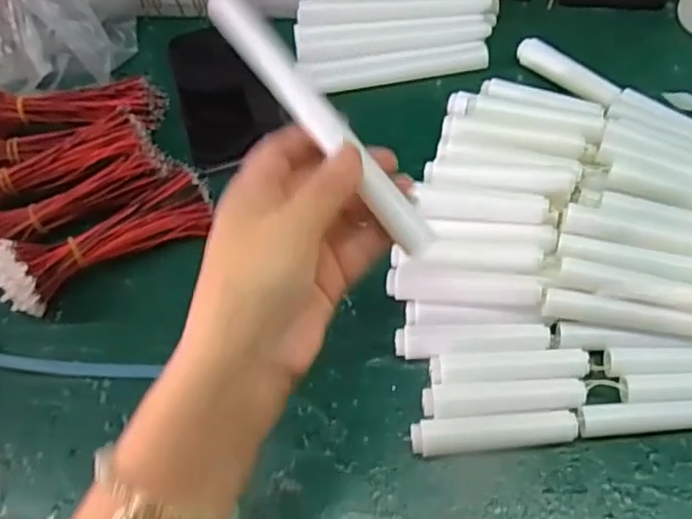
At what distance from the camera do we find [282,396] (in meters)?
0.262

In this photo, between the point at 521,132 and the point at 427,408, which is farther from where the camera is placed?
the point at 521,132

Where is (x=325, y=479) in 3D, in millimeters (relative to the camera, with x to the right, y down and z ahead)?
(-11, 123, 338)

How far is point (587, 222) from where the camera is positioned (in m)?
0.361

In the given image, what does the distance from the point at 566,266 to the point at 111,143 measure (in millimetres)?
318

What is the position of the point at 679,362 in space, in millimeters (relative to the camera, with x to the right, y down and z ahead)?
(187, 57, 332)

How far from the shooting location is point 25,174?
1.513 feet

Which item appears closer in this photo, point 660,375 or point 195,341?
point 195,341

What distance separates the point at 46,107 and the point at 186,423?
34.2 centimetres

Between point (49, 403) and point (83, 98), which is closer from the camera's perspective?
point (49, 403)

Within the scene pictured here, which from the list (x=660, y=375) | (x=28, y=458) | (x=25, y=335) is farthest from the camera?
(x=25, y=335)

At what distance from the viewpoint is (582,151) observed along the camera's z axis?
1.280 feet

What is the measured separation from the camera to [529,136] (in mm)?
395

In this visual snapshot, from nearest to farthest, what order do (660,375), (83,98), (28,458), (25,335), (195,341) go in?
(195,341), (660,375), (28,458), (25,335), (83,98)

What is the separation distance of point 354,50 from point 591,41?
190 millimetres

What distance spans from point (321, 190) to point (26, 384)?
0.823 ft

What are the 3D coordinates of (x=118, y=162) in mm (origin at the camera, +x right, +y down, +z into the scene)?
(-157, -66, 455)

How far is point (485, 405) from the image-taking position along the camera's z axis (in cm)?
33.5

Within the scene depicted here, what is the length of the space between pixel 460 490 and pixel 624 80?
0.339 meters

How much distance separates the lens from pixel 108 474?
244 mm

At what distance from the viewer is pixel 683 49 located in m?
0.488

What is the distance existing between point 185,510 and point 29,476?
0.564ft

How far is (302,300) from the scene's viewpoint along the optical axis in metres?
0.263
